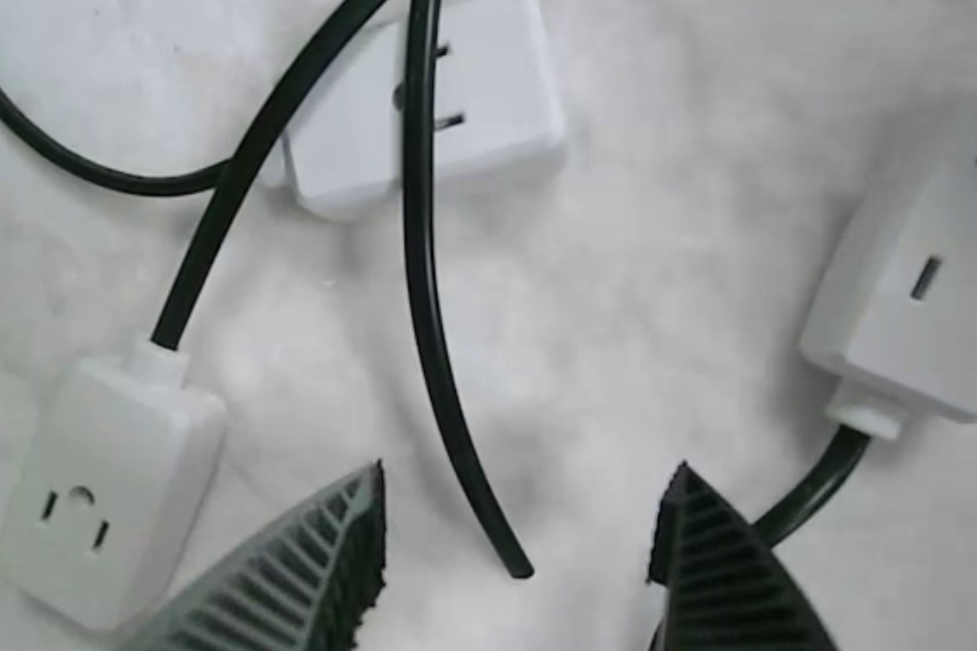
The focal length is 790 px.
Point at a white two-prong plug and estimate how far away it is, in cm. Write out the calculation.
Position in the image: (122, 460)
Edges: (61, 611), (165, 352)
Apparent size = sqrt((165 - 61)**2 + (611 - 352)**2) = 279 px
True size ~ 4.9 cm
Distance = focal length * true size / apparent size = 790 * 4.9 / 279 = 13.9 cm
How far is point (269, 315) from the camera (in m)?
0.143
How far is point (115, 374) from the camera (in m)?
0.132
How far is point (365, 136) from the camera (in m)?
0.120
